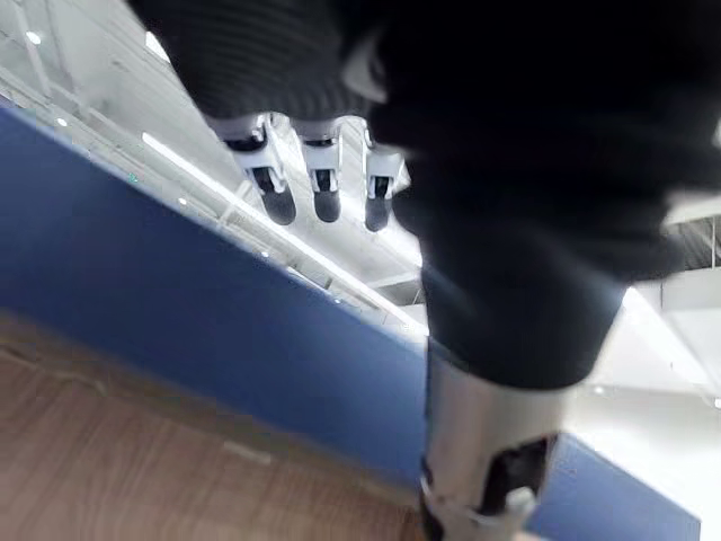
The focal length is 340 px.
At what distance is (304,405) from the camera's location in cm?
12.7

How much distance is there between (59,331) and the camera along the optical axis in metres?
0.095

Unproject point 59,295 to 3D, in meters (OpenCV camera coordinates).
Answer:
(-0.086, 0.004, 0.094)

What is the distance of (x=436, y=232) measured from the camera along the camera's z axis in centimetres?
5.8

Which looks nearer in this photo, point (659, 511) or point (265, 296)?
point (265, 296)

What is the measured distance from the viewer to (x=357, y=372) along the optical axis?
5.36 inches

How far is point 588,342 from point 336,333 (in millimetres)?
90

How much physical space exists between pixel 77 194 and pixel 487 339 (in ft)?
0.381

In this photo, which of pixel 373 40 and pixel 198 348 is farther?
pixel 198 348

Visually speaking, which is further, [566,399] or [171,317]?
[171,317]

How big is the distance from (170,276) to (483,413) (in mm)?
98

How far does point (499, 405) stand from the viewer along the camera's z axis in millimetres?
65

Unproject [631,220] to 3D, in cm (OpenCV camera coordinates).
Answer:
(3.8, -0.9, 4.9)

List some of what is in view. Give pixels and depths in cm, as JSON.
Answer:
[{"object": "blue folder", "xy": [169, 306], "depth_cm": 10.6}]

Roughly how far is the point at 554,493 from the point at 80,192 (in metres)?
0.255

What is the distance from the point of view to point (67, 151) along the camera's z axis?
0.320ft

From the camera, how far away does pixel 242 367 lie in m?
0.118

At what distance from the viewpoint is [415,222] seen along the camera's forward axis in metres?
0.062
